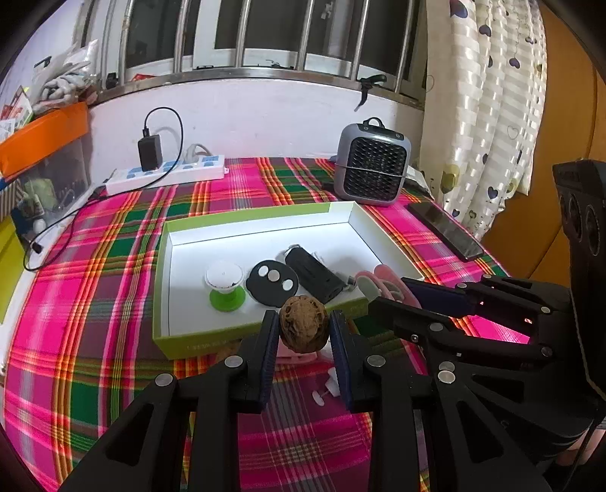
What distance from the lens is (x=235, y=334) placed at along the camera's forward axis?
0.153m

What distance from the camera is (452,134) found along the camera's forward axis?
0.377 meters

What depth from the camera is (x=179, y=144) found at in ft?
1.419

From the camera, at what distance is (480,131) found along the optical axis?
52.9cm

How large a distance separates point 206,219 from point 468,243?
1.320ft

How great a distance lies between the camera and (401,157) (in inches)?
12.60

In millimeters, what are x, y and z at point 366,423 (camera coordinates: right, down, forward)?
(47, 122, 135)

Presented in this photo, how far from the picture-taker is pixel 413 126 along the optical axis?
1.821ft

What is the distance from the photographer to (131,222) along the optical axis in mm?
276

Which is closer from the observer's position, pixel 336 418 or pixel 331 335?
pixel 331 335

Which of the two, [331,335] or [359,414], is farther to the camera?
[359,414]

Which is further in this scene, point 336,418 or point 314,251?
point 314,251

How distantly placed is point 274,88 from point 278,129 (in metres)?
0.102

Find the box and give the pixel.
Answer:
(211, 340)

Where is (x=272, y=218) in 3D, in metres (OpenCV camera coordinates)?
(-0.036, -0.046, 0.276)

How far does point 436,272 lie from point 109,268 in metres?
0.411

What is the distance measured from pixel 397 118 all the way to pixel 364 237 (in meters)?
0.470

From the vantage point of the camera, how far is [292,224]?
0.293 meters
